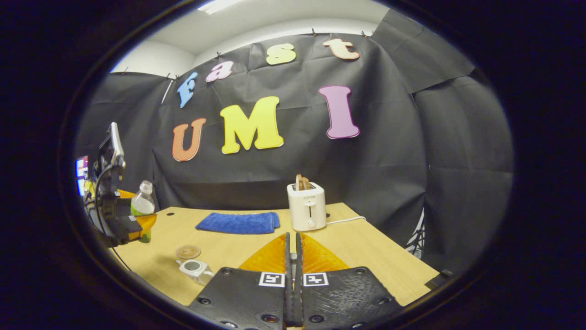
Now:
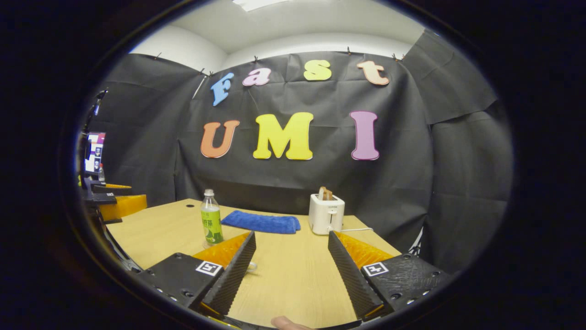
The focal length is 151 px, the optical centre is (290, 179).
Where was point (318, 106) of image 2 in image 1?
[284, 88]
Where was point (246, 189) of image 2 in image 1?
[222, 189]
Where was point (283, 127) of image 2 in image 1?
[248, 116]
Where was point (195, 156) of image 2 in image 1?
[168, 162]
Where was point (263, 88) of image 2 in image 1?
[225, 80]
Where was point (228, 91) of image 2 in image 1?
[192, 90]
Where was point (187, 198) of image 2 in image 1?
[169, 206]
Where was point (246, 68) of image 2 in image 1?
[209, 65]
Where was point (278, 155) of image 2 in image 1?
[247, 146]
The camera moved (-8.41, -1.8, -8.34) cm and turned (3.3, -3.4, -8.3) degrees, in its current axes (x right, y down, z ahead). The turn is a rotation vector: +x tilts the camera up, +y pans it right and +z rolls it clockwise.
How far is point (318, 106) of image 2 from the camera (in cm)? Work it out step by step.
In image 1: (284, 88)
Lens distortion: too large to triangulate
Depth ≈ 79.0 cm
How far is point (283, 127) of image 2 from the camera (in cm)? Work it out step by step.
In image 1: (248, 116)
Lens distortion: too large to triangulate
Depth ≈ 84.6 cm
